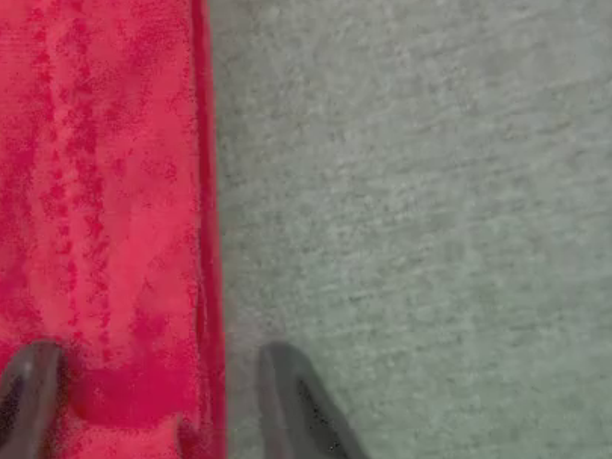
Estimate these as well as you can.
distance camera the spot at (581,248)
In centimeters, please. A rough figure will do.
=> 10 cm
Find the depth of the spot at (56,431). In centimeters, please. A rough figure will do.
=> 9 cm
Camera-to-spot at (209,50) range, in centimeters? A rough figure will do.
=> 10 cm
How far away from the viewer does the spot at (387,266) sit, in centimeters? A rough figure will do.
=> 10 cm
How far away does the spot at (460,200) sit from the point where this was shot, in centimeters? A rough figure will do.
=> 10 cm
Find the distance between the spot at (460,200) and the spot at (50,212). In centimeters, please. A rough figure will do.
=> 5 cm
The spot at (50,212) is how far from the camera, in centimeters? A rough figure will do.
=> 10 cm
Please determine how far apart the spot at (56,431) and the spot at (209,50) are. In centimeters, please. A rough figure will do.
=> 5 cm
